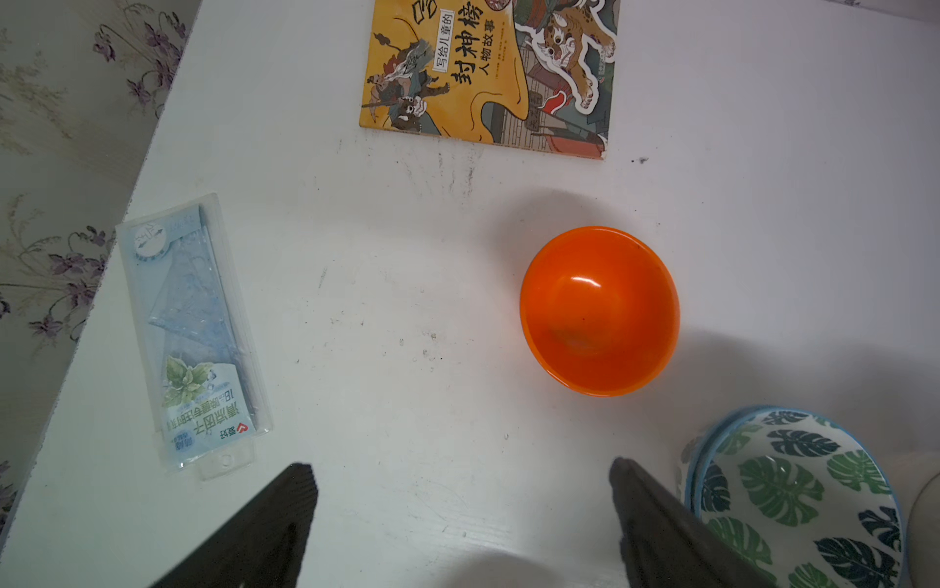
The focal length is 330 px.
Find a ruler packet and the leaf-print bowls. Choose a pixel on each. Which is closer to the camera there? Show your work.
Ruler packet: pixel (194, 336), depth: about 27.7 cm
Leaf-print bowls: pixel (794, 503), depth: about 23.8 cm
Comparison: 23.8 < 27.7
Closer: leaf-print bowls
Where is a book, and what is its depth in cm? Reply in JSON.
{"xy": [488, 72], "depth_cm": 30.9}
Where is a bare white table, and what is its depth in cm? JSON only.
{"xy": [407, 285], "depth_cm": 28.8}
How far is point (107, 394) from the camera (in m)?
0.273
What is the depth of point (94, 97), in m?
0.304
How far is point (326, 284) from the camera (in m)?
0.287
